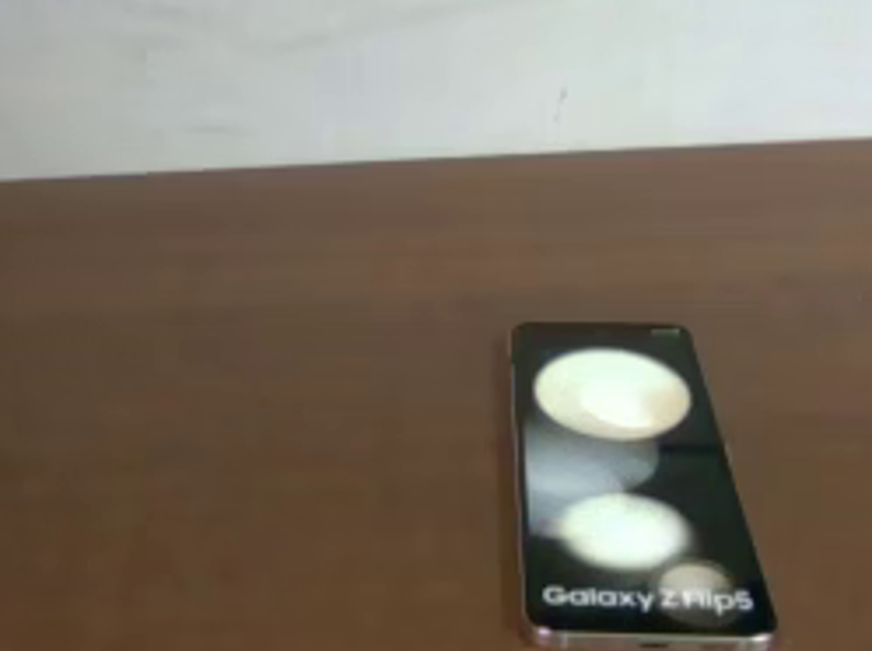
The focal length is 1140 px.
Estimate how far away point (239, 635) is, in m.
0.330
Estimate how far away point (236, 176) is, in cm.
61.2
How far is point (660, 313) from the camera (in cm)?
47.9
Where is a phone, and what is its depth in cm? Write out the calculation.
Location: (639, 558)
Opposite edges: (520, 494), (733, 484)
Apparent span = √((733 - 520)² + (494 - 484)²) = 213 px
Physical span ≈ 7.0 cm
Depth = focal length · physical span / apparent span = 1140 · 7.0 / 213 = 37.5 cm
